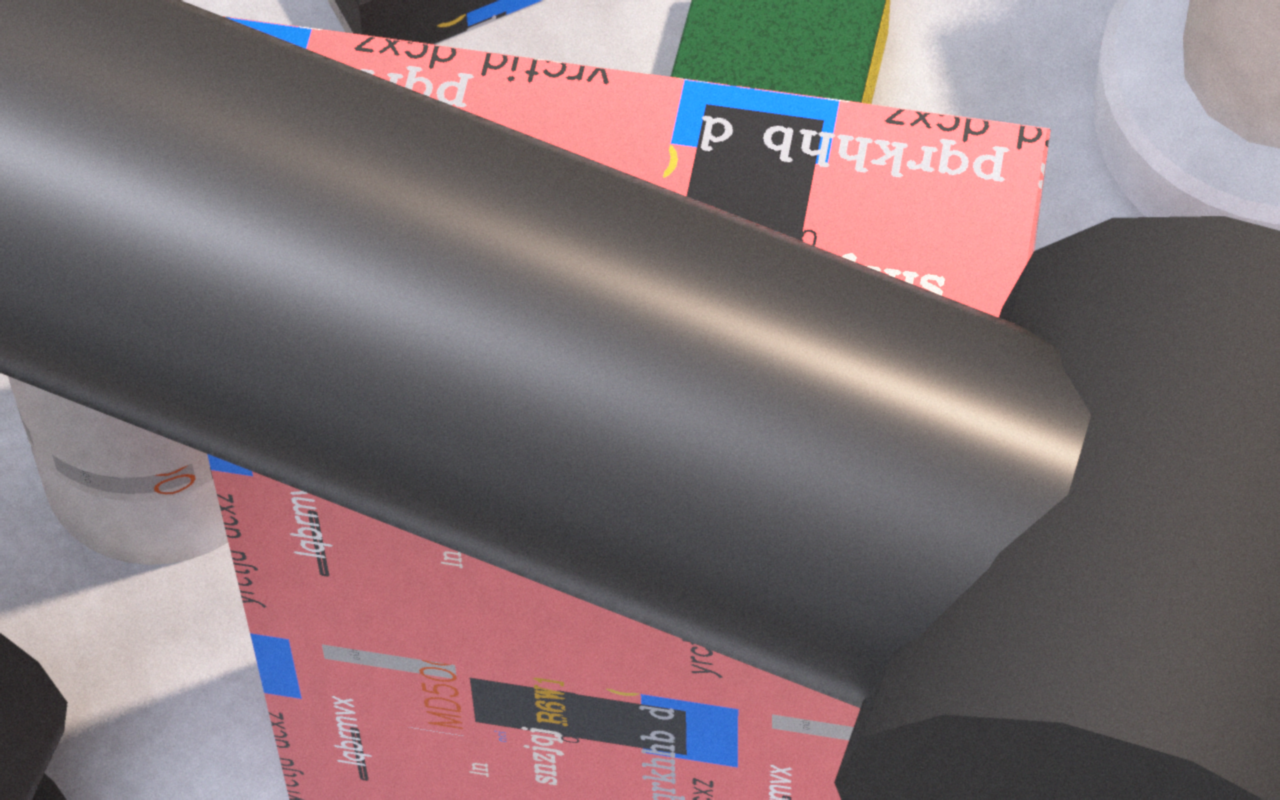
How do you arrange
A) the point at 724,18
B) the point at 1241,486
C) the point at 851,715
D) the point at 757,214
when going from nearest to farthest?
the point at 1241,486
the point at 757,214
the point at 851,715
the point at 724,18

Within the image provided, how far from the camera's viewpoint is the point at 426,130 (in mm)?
627

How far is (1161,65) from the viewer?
3.871 feet

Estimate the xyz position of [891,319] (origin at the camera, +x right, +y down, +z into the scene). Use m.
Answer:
(0.043, -0.014, 0.624)

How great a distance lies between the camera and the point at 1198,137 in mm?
1165

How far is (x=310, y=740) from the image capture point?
41.08 inches

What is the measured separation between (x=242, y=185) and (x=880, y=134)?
0.248 meters

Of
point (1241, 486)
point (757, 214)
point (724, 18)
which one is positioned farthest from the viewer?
point (724, 18)

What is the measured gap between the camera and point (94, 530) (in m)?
1.119

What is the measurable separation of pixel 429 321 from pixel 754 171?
0.734ft

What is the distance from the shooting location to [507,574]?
0.934 m

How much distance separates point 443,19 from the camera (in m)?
1.224

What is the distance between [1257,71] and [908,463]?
0.555m

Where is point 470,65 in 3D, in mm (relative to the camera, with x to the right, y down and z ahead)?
(-39, -78, 839)

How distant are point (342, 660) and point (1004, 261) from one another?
0.881ft

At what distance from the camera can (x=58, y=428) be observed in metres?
1.068

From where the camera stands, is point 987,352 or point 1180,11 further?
point 1180,11

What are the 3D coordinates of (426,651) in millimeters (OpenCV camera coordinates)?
(-58, 68, 981)

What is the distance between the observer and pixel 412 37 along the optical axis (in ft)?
4.016

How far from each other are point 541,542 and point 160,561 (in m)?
0.521

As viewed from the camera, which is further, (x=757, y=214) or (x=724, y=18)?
(x=724, y=18)

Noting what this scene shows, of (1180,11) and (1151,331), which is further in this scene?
(1180,11)

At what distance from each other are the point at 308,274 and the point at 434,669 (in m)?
0.390
